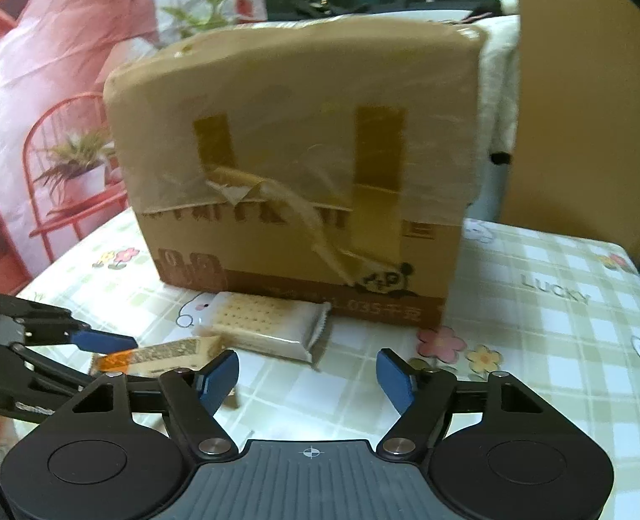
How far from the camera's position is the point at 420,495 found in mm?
41

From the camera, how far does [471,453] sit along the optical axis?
4.9 cm

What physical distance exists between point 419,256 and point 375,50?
13.6cm

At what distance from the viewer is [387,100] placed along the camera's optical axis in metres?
0.16

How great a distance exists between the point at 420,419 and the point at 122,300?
0.34 meters

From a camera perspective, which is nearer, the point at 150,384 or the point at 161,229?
the point at 150,384

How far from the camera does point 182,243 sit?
268 mm

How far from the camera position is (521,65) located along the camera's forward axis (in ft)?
1.24

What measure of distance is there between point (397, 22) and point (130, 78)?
19.5 centimetres

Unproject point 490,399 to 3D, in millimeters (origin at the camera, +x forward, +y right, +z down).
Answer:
(68, 46, 36)

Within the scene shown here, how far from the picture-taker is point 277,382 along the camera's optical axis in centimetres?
21.6

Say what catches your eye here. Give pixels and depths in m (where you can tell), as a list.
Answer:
- orange packet (163, 355)
- cracker packet (272, 328): 0.237 m
- plant (71, 156): 0.672 m
- cardboard box (297, 176): 0.198 m

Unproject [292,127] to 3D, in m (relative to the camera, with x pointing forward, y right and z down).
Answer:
(0.180, -0.016, -0.082)

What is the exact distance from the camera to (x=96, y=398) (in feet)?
0.21

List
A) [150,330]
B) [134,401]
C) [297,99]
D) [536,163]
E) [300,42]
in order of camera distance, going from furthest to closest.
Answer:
[536,163]
[150,330]
[297,99]
[300,42]
[134,401]

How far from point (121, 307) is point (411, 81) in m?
0.34

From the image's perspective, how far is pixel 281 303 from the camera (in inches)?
10.22

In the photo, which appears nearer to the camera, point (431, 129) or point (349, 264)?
point (431, 129)
